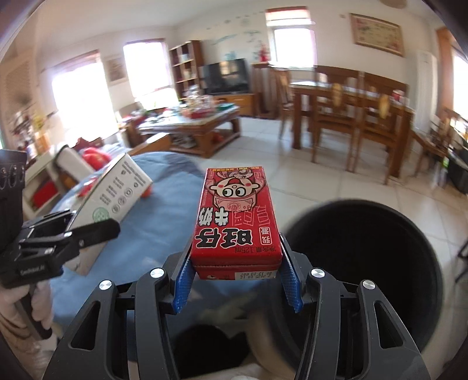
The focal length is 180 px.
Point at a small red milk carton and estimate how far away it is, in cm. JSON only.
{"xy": [237, 222], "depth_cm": 10.3}
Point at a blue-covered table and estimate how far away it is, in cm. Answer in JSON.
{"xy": [152, 228], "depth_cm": 27.9}
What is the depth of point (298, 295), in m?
0.066
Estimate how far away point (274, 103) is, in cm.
298.7
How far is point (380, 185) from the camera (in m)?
1.337
